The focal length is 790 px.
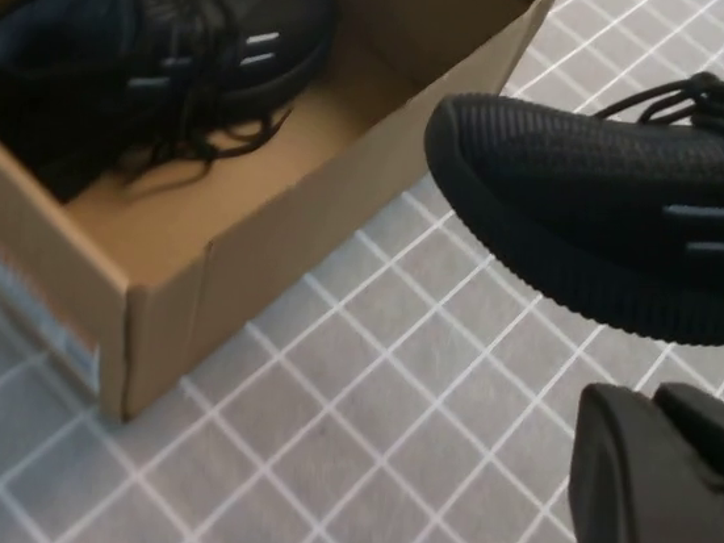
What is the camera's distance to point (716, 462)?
0.292 feet

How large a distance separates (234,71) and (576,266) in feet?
0.930

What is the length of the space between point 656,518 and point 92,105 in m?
0.400

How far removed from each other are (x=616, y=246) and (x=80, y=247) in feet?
0.617

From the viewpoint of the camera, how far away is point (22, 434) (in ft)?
1.217

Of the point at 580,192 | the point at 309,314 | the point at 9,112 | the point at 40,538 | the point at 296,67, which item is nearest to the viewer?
the point at 580,192

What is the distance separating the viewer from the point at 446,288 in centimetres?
49.1

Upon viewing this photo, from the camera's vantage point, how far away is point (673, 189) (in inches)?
9.38

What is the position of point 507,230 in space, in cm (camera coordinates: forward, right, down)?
(25.1, 4.6, -1.3)

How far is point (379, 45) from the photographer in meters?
0.578

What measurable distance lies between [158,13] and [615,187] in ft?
0.938

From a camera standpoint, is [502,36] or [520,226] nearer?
[520,226]

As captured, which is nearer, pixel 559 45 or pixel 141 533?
pixel 141 533

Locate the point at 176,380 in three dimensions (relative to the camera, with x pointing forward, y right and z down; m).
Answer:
(0.404, -0.095, 0.056)

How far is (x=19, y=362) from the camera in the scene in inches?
15.25

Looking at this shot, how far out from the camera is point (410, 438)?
428mm

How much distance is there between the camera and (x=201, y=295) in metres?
0.336

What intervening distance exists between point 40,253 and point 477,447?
0.248 meters

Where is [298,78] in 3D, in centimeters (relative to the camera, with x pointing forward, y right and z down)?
(50.6, -4.0, -12.2)

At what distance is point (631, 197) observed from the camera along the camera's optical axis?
23.9 centimetres

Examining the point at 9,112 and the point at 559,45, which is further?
the point at 559,45

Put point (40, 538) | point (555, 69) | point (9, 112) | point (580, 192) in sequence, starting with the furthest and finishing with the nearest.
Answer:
point (555, 69)
point (9, 112)
point (40, 538)
point (580, 192)

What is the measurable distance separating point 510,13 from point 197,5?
0.188m
